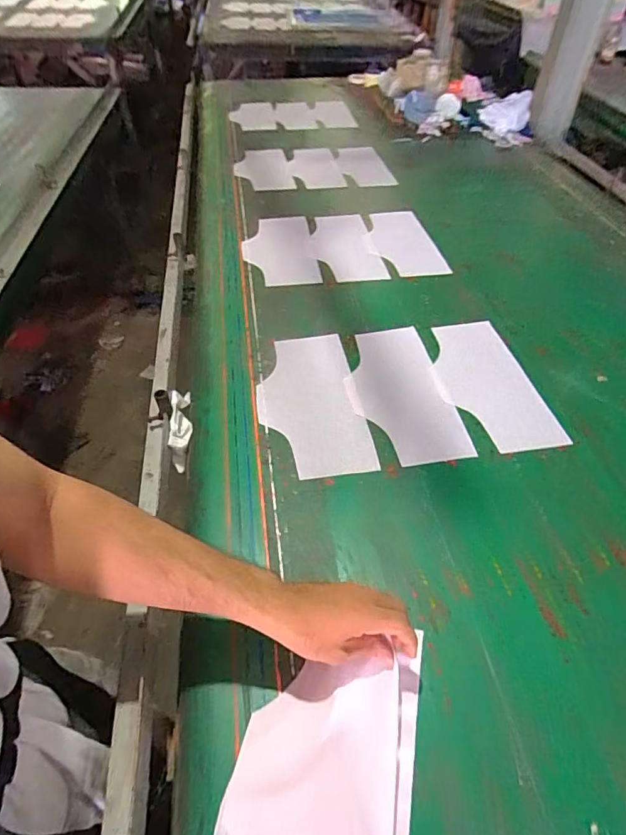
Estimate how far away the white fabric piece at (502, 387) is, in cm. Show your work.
Opposite edges: (445, 326), (531, 450)
Actual size ≈ 26.8 cm
Apparent size = √((531 - 445)² + (450 - 326)²) = 151 px
Focal length ≈ 460 px
Distance = focal length · actual size / apparent size = 460 · 26.8 / 151 = 81.6 cm
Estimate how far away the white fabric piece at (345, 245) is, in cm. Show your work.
Opposite edges: (315, 218), (389, 279)
Actual size ≈ 23.3 cm
Apparent size = √((389 - 315)² + (279 - 218)²) = 96 px
Distance = focal length · actual size / apparent size = 460 · 23.3 / 96 = 111.6 cm
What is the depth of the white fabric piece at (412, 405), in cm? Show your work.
Opposite edges: (367, 333), (433, 463)
Actual size ≈ 25.0 cm
Apparent size = √((433 - 367)² + (463 - 333)²) = 146 px
Distance = focal length · actual size / apparent size = 460 · 25.0 / 146 = 78.8 cm
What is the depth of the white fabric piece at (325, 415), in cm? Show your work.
Opposite edges: (288, 339), (333, 477)
Actual size ≈ 24.4 cm
Apparent size = √((333 - 288)² + (477 - 339)²) = 145 px
Distance = focal length · actual size / apparent size = 460 · 24.4 / 145 = 77.4 cm
